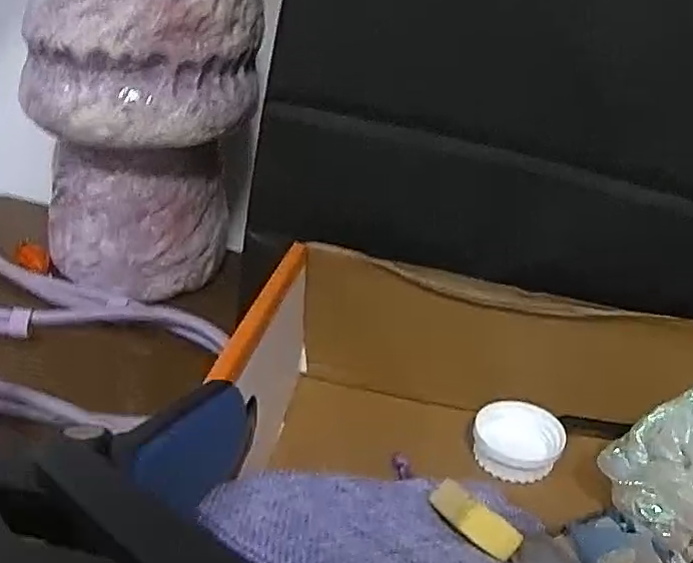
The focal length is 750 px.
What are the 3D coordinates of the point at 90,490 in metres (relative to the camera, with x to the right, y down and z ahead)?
(-0.031, 0.025, 0.085)

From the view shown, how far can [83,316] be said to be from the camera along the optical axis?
1.222ft

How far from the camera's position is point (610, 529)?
0.23 m

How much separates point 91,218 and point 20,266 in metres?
0.07

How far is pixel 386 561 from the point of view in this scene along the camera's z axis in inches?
7.47

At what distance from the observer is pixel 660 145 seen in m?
0.30

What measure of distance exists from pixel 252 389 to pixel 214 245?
170 mm

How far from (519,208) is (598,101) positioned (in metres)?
0.06

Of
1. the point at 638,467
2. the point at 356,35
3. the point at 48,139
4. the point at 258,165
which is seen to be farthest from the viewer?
the point at 48,139

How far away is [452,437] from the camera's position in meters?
0.34

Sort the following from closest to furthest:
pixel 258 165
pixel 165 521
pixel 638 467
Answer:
1. pixel 165 521
2. pixel 638 467
3. pixel 258 165

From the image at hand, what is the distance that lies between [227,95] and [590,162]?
0.18 metres

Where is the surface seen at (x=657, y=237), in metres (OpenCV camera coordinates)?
(0.138, -0.018, 0.313)

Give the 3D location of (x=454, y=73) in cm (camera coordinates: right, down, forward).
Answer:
(4.5, -9.0, 31.2)

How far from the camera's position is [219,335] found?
36.7cm

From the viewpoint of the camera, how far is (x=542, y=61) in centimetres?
30.1

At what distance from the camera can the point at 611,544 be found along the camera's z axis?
0.750 ft

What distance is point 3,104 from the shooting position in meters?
0.50

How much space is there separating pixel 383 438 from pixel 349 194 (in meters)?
0.11

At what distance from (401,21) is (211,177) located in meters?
0.15

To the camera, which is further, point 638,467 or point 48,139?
point 48,139

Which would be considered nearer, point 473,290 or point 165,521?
point 165,521

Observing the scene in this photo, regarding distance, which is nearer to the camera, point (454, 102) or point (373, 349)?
point (454, 102)
